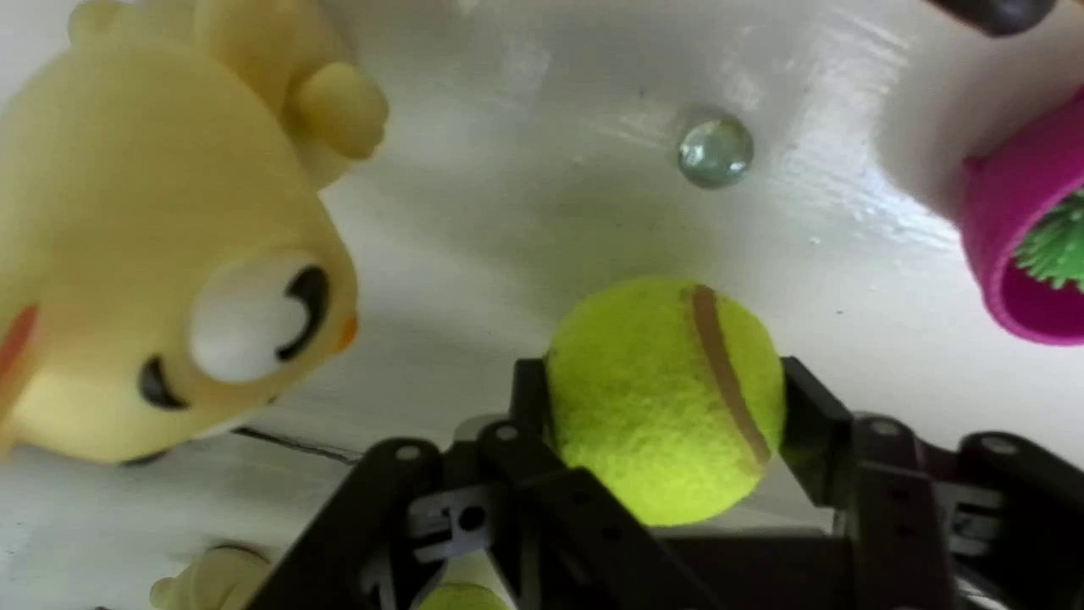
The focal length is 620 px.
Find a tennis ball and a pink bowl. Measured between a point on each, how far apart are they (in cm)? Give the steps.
Tennis ball: at (664, 369), depth ≈ 13.1 cm
Pink bowl: at (1021, 180), depth ≈ 13.6 cm
Difference across the image ≈ 8.9 cm
Depth difference = 13.6 − 13.1 = 0.5 cm
Total distance = √(difference across the image² + depth difference²) = √(8.9² + 0.5²) = 8.9 cm
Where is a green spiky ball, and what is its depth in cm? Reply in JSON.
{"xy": [1048, 255], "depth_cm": 14.2}
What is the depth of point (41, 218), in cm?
7.3
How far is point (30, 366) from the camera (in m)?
0.067
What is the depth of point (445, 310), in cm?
20.3
